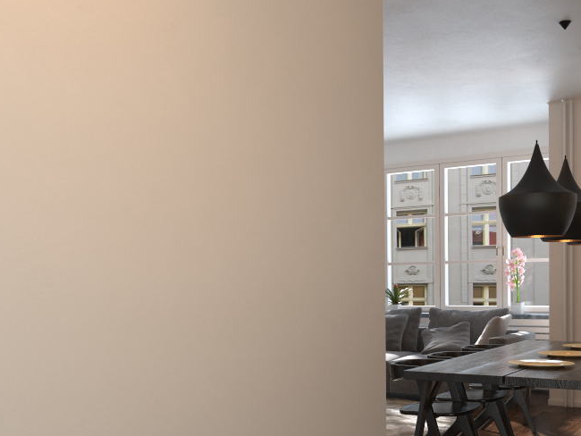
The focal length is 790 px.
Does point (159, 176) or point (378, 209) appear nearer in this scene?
point (159, 176)

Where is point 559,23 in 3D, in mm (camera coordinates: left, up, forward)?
(-1688, 1209, 5291)

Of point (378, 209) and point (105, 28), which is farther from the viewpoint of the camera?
point (378, 209)

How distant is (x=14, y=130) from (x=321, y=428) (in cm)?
135

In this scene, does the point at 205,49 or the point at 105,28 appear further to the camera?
the point at 205,49

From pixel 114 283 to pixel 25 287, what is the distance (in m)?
0.24

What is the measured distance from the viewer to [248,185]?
6.86 feet

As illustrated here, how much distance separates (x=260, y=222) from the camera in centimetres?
213

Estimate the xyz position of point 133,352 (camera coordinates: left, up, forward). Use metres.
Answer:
(0.34, -0.29, 1.67)

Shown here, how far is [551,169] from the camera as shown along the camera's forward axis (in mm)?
7548

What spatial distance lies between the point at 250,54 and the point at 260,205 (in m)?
0.39

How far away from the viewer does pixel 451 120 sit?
830 cm

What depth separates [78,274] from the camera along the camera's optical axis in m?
1.54

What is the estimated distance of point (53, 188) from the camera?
4.94 ft

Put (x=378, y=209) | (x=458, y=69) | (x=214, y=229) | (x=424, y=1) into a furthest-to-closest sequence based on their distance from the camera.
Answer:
(x=458, y=69) > (x=424, y=1) > (x=378, y=209) > (x=214, y=229)

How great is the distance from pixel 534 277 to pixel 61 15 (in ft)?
204

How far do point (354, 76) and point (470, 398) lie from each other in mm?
3135

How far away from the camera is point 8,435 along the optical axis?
1.37 metres

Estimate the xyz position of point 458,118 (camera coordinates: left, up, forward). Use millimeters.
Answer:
(-1665, 980, 8214)

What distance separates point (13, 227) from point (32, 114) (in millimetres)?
218

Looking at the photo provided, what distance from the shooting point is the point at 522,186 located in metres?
4.53

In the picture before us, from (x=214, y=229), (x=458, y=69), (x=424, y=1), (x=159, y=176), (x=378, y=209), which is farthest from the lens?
(x=458, y=69)

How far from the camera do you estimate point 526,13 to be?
5103mm
